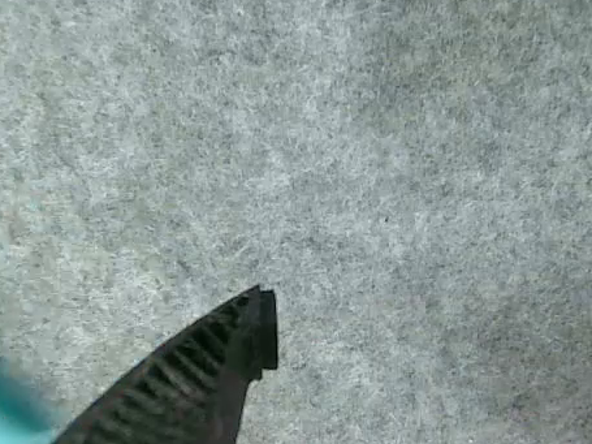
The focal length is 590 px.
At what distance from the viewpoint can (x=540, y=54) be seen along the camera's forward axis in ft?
0.486

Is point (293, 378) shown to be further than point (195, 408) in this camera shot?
Yes

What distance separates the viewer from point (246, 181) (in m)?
0.166

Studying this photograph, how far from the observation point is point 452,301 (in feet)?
0.569

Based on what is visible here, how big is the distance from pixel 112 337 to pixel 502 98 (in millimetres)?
135

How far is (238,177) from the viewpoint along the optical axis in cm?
16.6

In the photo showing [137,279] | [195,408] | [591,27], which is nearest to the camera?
[195,408]

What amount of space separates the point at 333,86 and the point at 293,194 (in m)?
0.032

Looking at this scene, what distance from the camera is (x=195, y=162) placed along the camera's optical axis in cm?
16.5

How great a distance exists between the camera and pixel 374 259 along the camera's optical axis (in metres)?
0.171

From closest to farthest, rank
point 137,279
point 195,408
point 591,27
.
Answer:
point 195,408, point 591,27, point 137,279

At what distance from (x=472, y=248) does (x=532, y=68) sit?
5.1 centimetres

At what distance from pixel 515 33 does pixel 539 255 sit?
0.202ft

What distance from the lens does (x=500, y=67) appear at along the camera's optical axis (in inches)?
5.91

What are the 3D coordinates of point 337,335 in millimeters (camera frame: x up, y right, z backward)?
(-35, 13, -180)

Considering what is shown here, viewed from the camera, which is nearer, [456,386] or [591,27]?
[591,27]

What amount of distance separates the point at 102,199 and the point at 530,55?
12.2cm

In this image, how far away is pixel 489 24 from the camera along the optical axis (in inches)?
5.77

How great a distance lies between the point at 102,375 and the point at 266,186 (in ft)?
0.278

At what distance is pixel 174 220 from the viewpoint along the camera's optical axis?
0.172 m

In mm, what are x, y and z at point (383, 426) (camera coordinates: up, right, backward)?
(-66, 28, -191)

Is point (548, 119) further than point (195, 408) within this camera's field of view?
Yes

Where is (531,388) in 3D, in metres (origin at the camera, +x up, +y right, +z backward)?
(-0.052, 0.073, -0.182)
